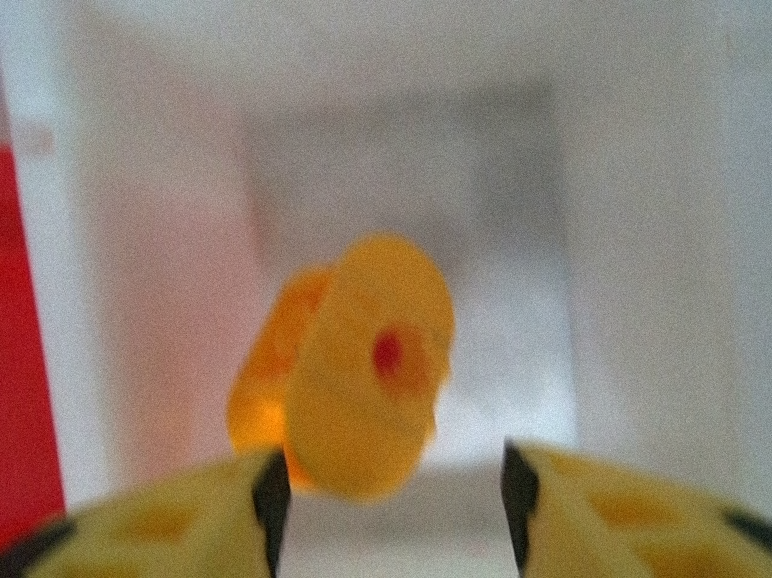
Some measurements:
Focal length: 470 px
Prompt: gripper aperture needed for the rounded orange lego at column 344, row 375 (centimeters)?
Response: 4.6

